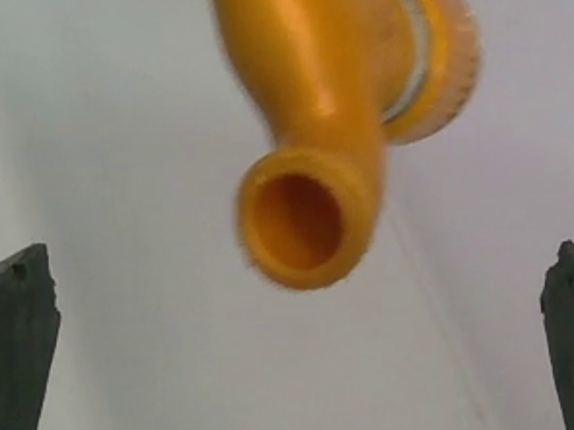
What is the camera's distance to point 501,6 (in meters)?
0.744

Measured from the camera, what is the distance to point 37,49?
1.711 ft

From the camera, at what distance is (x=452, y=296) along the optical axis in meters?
0.787

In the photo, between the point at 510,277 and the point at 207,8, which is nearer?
the point at 207,8

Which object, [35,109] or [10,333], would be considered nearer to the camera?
[10,333]

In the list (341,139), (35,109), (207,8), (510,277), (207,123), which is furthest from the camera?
(510,277)

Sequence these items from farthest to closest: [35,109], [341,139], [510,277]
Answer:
[510,277] > [35,109] > [341,139]

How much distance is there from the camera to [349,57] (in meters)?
0.128

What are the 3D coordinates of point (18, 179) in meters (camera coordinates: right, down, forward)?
(-0.148, -0.020, 0.467)

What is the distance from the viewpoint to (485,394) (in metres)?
0.759

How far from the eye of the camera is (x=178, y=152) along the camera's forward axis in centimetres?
58.0

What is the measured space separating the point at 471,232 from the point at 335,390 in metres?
0.250

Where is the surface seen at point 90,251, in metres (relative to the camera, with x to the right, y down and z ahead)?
(-0.111, 0.021, 0.483)

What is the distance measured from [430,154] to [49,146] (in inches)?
16.02

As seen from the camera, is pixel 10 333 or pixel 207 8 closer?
pixel 10 333

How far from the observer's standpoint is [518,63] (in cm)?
73.8

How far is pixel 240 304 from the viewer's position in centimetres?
56.0

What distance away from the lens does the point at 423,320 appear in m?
0.733

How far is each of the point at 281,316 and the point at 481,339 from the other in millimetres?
267

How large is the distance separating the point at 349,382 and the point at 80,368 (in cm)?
23.0

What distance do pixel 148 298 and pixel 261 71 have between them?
0.390m

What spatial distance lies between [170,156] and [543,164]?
0.345 m

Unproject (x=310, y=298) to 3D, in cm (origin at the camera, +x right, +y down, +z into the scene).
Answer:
(1.8, 6.1, 62.1)
